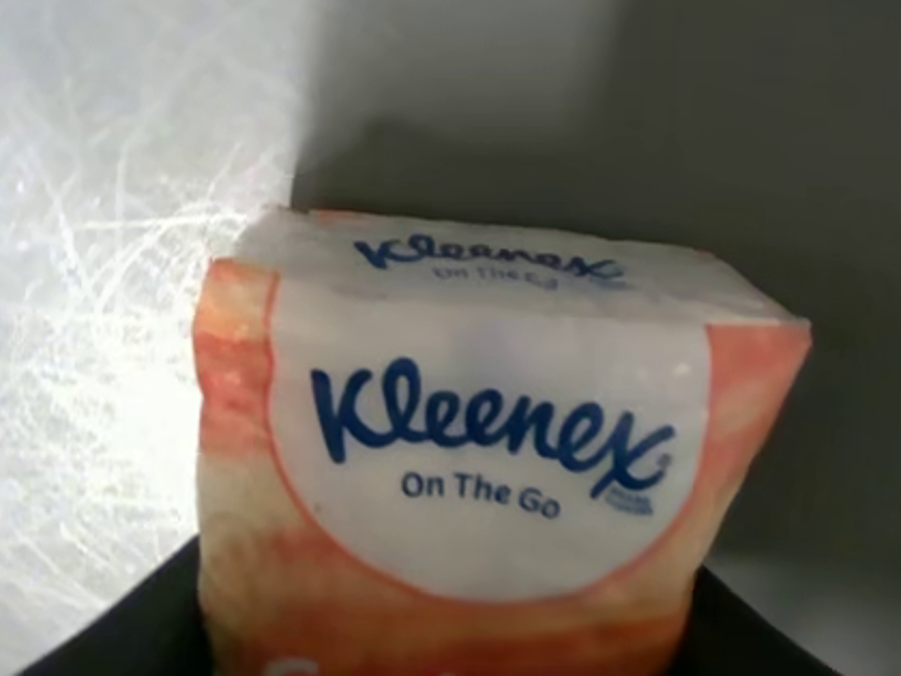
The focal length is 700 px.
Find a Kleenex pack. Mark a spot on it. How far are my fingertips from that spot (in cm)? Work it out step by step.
Where the fingertips would meet: at (415, 537), depth ≈ 9.5 cm
Kleenex pack: at (496, 389), depth ≈ 5.7 cm
Ahead = object depth - fingertip depth = 5.7 - 9.5 = -3.8 cm
Right of the fingertips ≈ 0.7 cm
Down from the fingertips ≈ -2.6 cm
Distance = sqrt(ahead^2 + right^2 + down^2) = sqrt((-3.8)^2 + 0.7^2 + (-2.6)^2) = 4.7 cm
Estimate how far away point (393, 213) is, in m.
0.08
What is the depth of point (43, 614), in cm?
10.3
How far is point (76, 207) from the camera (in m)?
0.08
